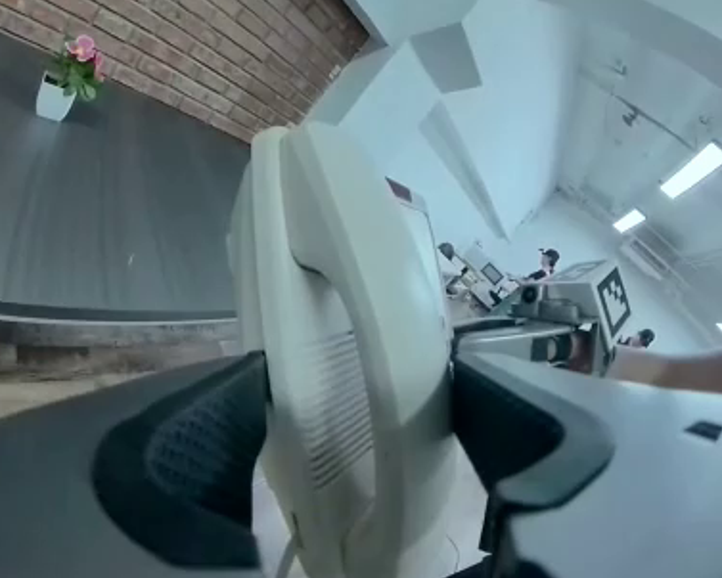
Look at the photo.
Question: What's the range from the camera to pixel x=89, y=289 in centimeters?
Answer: 25.5 cm

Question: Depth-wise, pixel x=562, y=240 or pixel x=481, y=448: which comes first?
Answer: pixel x=481, y=448

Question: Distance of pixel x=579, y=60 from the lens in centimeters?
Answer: 172.6 cm

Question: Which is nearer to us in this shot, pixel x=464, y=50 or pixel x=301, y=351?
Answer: pixel x=301, y=351

